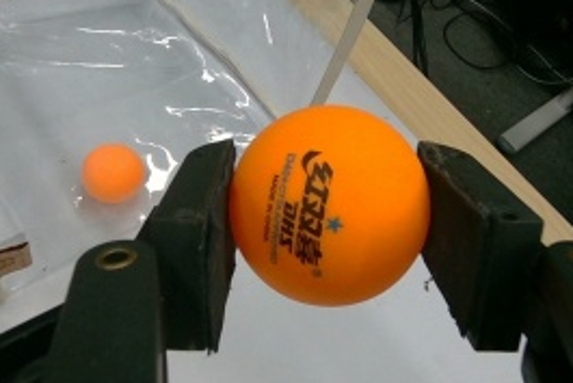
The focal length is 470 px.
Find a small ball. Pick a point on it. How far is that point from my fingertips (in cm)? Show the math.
Where the fingertips would meet: pixel (324, 178), depth ~ 11.2 cm
Small ball: pixel (111, 176), depth ~ 30.0 cm
Forward = object depth - fingertip depth = 30.0 - 11.2 = 18.8 cm
Right of the fingertips ~ -12.1 cm
Down from the fingertips ~ 1.0 cm
Straight-line distance = sqrt(forward**2 + right**2 + down**2) = sqrt(18.8**2 + (-12.1)**2 + 1.0**2) = 22.4 cm
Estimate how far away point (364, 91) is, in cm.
45.8
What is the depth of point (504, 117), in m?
1.497
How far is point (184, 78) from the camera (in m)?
0.402
